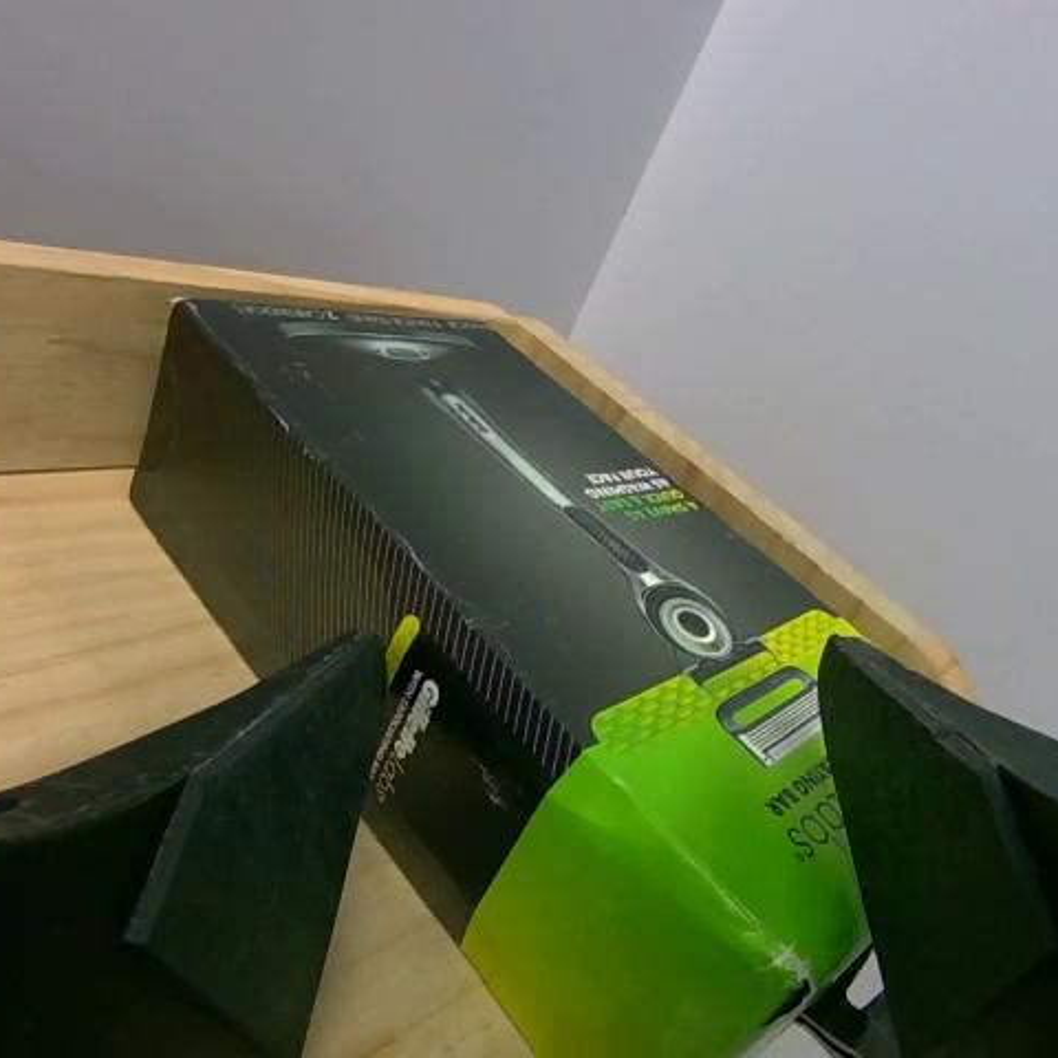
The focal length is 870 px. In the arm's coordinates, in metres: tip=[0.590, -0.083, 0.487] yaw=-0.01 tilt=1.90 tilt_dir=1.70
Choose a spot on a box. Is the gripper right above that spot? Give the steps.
Box: pixel (602, 799)
Going straight down, the gripper lands at: (577, 648)
Offset right in the image ≈ 0.006 m
Offset up in the image ≈ -0.029 m
Image right, in the arm's axes = (cos(yaw), sin(yaw)) = (cos(-0.01), sin(-0.01)) = (1.000, -0.010)
Image up, in the arm's axes = (-sin(yaw), cos(yaw)) = (0.010, 1.000)
Move = offset right × image right + offset up × image up = 0.006 × (1.000, -0.010) + (-0.029) × (0.010, 1.000) = (0.006, -0.029) m
Target = tip + move = (0.590, -0.083) + (0.006, -0.029) = (0.596, -0.112) m
Length of the move = √(0.006² + (-0.029)²) = 0.030 m
Lined up (within 0.02 m)? 0.030 ≥ 0.02, so no
